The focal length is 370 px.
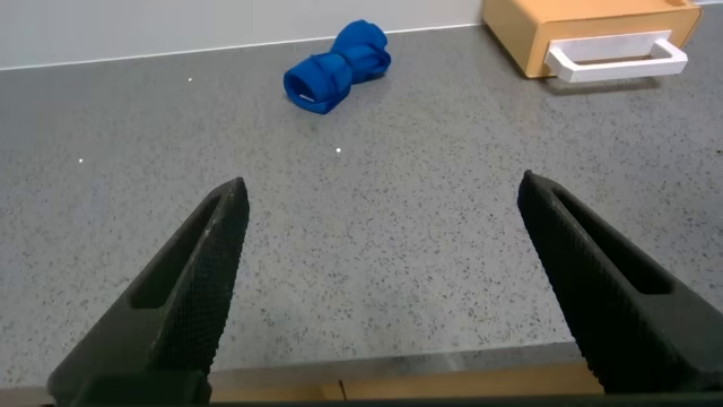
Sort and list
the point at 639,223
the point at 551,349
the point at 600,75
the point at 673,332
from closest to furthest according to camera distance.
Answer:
the point at 673,332
the point at 551,349
the point at 639,223
the point at 600,75

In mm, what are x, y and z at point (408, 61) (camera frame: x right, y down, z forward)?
(83, -218, 564)

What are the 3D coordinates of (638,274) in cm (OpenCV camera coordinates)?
(6.3, 1.6, 8.0)

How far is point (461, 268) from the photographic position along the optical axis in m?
0.300

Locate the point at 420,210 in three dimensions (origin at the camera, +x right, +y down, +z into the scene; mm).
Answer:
(63, 8, 347)

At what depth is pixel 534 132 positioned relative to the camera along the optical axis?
1.370 ft

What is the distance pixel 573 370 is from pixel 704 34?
0.611 m

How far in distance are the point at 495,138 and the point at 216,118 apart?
0.357m

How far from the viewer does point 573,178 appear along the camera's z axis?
36.3 cm

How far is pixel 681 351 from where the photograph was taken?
6.2 cm

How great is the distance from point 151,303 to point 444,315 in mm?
235

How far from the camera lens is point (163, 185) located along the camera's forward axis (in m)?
0.400

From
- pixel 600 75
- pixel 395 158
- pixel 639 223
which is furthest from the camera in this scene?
pixel 600 75

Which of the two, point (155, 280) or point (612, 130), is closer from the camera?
point (155, 280)

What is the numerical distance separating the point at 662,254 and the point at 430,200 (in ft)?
0.632

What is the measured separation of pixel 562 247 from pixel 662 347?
1.37 inches

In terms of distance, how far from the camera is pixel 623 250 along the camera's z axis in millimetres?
85

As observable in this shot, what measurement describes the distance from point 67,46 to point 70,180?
1.243 ft

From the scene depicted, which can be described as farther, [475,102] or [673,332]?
[475,102]

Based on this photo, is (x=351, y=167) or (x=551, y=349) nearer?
(x=551, y=349)

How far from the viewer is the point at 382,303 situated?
0.284 metres

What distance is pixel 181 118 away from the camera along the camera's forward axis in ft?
1.627

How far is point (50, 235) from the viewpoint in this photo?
359 mm
